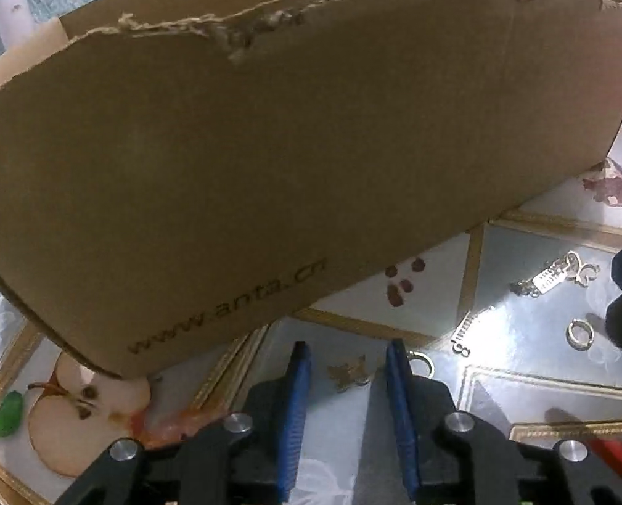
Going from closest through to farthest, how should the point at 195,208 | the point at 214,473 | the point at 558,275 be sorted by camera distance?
the point at 214,473
the point at 195,208
the point at 558,275

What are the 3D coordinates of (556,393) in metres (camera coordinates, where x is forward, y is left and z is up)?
(0.108, -0.087, -0.051)

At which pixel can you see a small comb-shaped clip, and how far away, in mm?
(462,335), 130 mm

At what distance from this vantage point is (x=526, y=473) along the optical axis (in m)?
0.057

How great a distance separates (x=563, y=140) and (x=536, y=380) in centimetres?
11.2

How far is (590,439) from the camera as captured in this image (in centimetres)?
9.3

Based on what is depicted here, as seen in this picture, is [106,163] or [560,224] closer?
[106,163]

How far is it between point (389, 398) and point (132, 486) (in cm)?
7.9

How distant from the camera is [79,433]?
118 millimetres

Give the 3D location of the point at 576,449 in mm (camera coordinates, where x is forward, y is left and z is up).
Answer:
(56, -54, -41)

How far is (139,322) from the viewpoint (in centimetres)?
11.1

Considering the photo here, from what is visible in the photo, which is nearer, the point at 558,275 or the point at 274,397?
the point at 274,397

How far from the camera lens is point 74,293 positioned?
9.1cm

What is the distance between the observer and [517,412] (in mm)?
107

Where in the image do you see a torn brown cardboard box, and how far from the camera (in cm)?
(285,145), 8.9 cm

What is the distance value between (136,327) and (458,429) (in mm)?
98

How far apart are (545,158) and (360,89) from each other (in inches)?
4.55

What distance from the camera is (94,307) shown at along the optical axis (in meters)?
0.098

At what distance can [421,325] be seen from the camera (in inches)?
5.31
